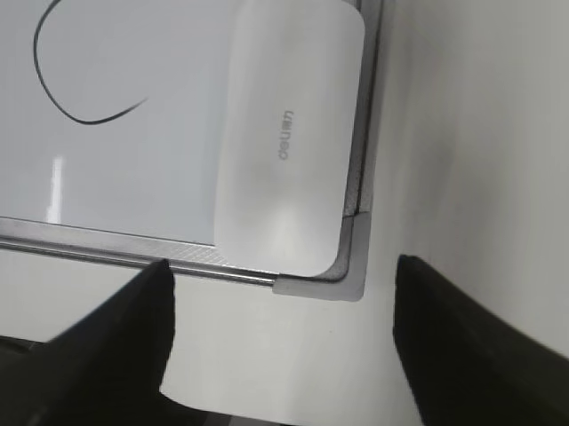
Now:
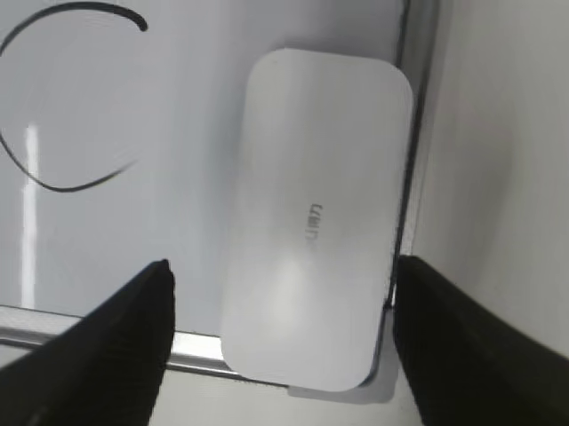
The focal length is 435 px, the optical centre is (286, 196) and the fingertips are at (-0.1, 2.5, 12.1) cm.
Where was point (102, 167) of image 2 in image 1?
[119, 103]
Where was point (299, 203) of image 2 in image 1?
[275, 110]
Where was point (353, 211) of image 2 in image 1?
[318, 116]
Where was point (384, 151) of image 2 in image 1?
[343, 67]
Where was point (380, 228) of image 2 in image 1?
[340, 130]
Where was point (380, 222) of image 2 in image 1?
[340, 125]
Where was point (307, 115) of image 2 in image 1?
[281, 38]
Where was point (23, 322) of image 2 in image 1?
[52, 235]
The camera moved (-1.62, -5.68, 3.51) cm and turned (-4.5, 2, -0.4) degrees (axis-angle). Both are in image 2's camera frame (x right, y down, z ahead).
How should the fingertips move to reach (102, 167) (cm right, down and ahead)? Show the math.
In image 1: (119, 103)
Lens distortion: small
With the camera's turn undone = (119, 103) rotated by (4.5, -2, 0.4) degrees = (98, 64)
Parallax in y = 64 − 167 = -103 px
Pixels from centre = 64 − 196 = -132 px
Depth = (focal length × move down − pixels from centre × move ahead) / parallax = (435 × (-5.68) − (-132) × 3.51) / (-103) = (-2470.8 − (-463.32)) / (-103) = -2007.48 / (-103) = 19.5 cm
Right of the camera = (x − centre x) × depth / focal length = (102 − 286) × 19.5 / 435 = -8.2 cm
Down from the camera = (y − centre y) × depth / focal length = (167 − 196) × 19.5 / 435 = -1.3 cm
Offset = (right, down, depth) − fingertips = (-8.2, -1.3, 19.5) − (-0.1, 2.5, 12.1) = (-8.1, -3.8, 7.4) cm
Is that point where the fingertips would close? no
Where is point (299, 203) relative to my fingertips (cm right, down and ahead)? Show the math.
In image 1: (275, 110)
Lens distortion: small
With the camera's turn undone = (275, 110) rotated by (4.5, -2, 0.4) degrees = (260, 74)
Parallax in y = 74 − 203 = -129 px
Pixels from centre = 74 − 196 = -122 px
Depth = (focal length × move down − pixels from centre × move ahead) / parallax = (435 × (-5.68) − (-122) × 3.51) / (-129) = (-2470.8 − (-428.22)) / (-129) = -2042.58 / (-129) = 15.8 cm
Right of the camera = (x − centre x) × depth / focal length = (299 − 286) × 15.8 / 435 = 0.5 cm
Down from the camera = (y − centre y) × depth / focal length = (203 − 196) × 15.8 / 435 = 0.3 cm
Offset = (right, down, depth) − fingertips = (0.5, 0.3, 15.8) − (-0.1, 2.5, 12.1) = (0.6, -2.2, 3.7) cm
Is that point where the fingertips would close? no
